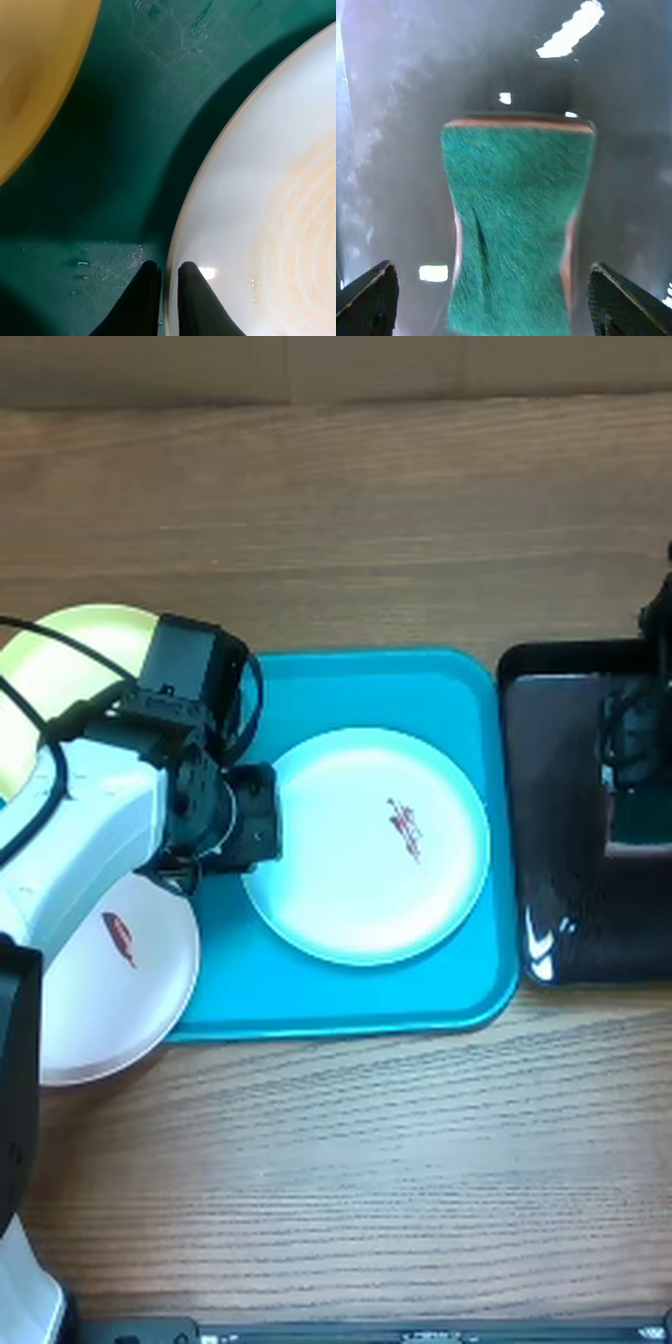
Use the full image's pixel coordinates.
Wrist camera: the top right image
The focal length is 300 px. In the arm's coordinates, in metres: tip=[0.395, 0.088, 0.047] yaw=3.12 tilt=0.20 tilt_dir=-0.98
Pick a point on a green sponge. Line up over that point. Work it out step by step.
Green sponge: pixel (513, 205)
Spot straight below the gripper: (498, 240)
Offset right in the picture ≈ 0.006 m
Offset up in the picture ≈ 0.015 m
Picture right, in the arm's axes = (cos(yaw), sin(yaw)) = (cos(3.12), sin(3.12)) = (-1.000, 0.022)
Picture up, in the arm's axes = (-sin(yaw), cos(yaw)) = (-0.022, -1.000)
Move = offset right * picture right + offset up * picture up = 0.006 * (-1.000, 0.022) + 0.015 * (-0.022, -1.000) = (-0.006, -0.015) m
Goal = tip + move = (0.395, 0.088) + (-0.006, -0.015) = (0.389, 0.073) m
Distance to move = sqrt((-0.006)^2 + (-0.015)^2) = 0.016 m
Already lined up (within 0.02 m)? 0.016 < 0.02, so yes
